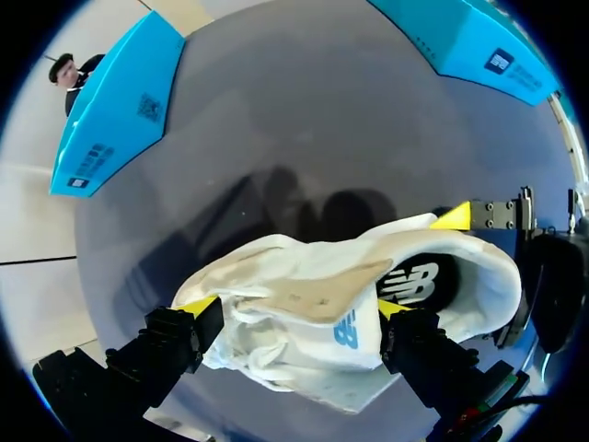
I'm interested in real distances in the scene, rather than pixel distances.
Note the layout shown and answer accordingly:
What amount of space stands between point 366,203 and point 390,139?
0.074 meters

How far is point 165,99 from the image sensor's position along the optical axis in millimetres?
218

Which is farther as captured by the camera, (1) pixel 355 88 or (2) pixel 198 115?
(2) pixel 198 115

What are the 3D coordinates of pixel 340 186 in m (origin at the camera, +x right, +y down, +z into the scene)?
(0.044, -0.037, 0.177)

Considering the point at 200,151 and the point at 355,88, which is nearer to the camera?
the point at 355,88

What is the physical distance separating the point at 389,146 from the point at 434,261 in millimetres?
117

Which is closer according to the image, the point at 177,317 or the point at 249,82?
the point at 177,317

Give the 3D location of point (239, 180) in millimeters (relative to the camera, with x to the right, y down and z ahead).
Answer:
(-56, -48, 197)

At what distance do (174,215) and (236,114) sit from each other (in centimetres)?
14.8

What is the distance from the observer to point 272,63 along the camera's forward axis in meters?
0.192

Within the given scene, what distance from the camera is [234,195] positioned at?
0.649 ft

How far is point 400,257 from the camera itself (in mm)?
85

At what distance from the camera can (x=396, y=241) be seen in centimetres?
9.4

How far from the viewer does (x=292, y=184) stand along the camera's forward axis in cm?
18.6

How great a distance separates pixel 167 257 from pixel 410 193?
0.295 m

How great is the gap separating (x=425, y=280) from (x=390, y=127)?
15.1 centimetres

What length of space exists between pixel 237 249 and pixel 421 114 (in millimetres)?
249

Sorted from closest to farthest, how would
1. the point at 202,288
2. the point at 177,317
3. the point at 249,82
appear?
the point at 177,317 → the point at 202,288 → the point at 249,82

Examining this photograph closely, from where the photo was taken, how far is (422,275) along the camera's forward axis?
0.126 metres

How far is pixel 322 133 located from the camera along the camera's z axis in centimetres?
18.0

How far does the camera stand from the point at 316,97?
18.1 centimetres

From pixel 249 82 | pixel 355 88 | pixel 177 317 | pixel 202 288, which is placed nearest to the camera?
pixel 177 317

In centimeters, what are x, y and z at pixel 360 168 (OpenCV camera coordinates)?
(6.4, -5.4, 17.3)
